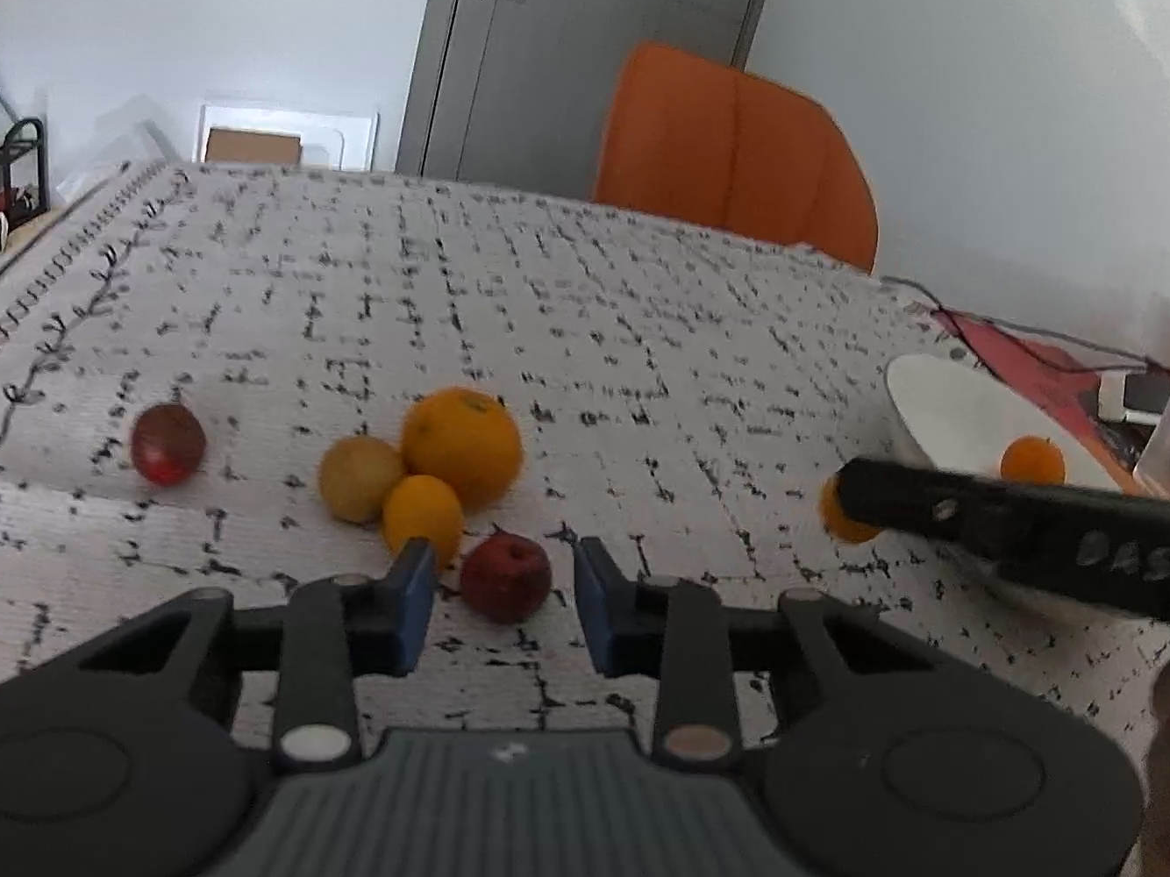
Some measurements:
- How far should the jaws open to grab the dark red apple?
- 2.5 cm
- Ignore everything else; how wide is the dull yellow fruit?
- 2.2 cm
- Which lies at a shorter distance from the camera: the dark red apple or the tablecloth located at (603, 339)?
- the dark red apple
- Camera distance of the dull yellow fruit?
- 18.2 cm
